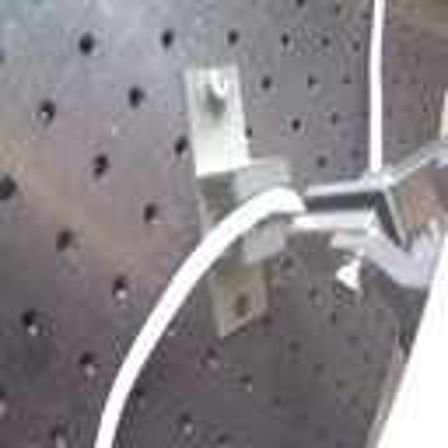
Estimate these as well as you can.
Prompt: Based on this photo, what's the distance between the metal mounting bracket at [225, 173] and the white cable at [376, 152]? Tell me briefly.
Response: Looks like 0.131 m.

